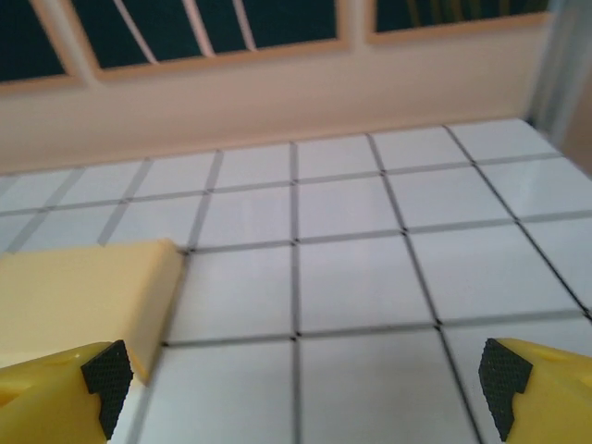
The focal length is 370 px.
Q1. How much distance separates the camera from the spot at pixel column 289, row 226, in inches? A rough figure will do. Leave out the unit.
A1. 14

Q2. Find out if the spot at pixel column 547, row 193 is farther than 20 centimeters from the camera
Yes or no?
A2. Yes

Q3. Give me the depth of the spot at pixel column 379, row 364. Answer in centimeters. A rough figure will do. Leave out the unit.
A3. 24

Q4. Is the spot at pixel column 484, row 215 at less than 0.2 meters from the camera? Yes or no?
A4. No

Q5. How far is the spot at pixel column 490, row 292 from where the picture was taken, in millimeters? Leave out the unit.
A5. 269

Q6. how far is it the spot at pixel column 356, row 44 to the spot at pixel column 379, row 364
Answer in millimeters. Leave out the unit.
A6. 381

